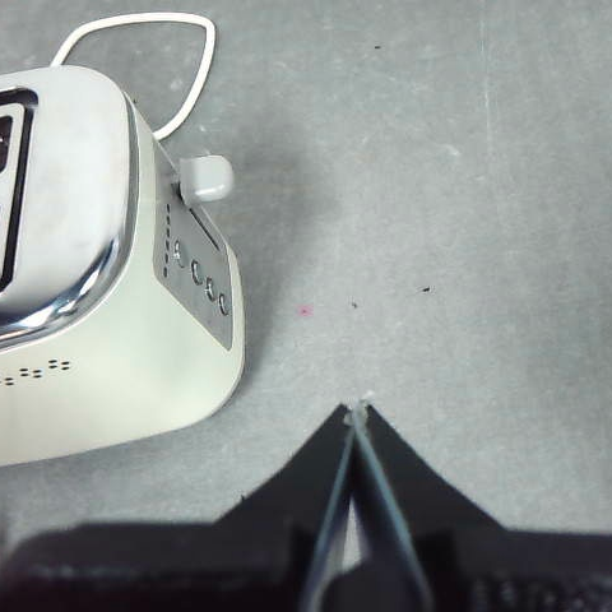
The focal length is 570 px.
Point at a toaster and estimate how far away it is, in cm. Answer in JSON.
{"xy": [94, 306], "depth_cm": 23.8}
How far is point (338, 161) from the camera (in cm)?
46.7
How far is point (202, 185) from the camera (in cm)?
30.3
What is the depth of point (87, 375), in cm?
26.7
